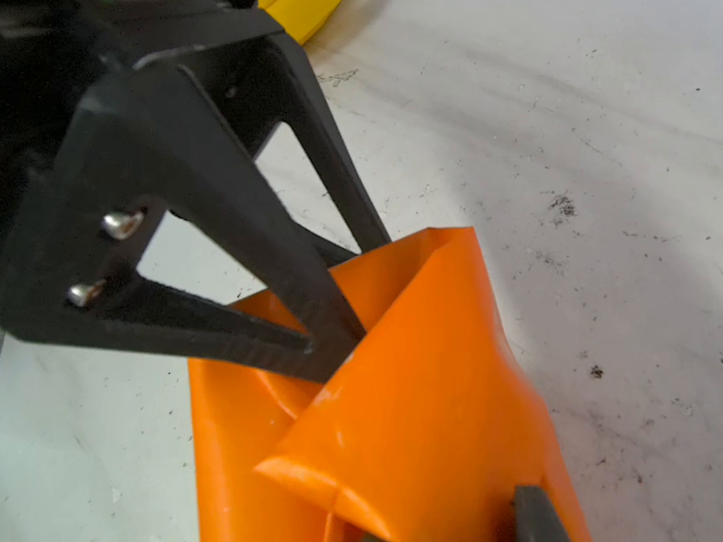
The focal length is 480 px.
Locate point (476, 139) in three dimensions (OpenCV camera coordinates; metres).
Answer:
(0.083, -0.089, 0.332)

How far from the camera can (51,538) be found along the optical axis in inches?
12.08

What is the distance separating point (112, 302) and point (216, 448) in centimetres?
4.1

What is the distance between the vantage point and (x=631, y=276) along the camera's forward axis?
23.8 centimetres

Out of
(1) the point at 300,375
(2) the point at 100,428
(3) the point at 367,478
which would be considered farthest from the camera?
(2) the point at 100,428

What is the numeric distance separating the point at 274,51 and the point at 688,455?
0.22m

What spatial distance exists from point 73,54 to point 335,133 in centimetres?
7.0

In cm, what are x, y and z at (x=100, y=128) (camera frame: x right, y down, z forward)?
(-4.3, -2.3, 9.2)

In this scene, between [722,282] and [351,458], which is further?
[722,282]

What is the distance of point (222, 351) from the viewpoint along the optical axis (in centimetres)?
12.7

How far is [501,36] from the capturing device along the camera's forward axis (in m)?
0.38

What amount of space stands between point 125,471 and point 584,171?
31.6 cm

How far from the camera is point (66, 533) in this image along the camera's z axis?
30.5 cm

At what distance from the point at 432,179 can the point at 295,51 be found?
190 mm

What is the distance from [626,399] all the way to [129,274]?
205 mm

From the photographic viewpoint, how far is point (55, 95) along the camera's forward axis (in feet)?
0.34

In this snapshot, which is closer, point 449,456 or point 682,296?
point 449,456

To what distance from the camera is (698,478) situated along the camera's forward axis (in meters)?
0.18

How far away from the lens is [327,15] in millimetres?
452

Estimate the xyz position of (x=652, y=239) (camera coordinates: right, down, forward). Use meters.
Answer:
(0.162, -0.016, 0.242)

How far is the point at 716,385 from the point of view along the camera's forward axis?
197 mm

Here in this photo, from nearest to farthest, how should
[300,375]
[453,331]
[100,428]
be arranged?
[453,331]
[300,375]
[100,428]

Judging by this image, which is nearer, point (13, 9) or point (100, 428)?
point (13, 9)
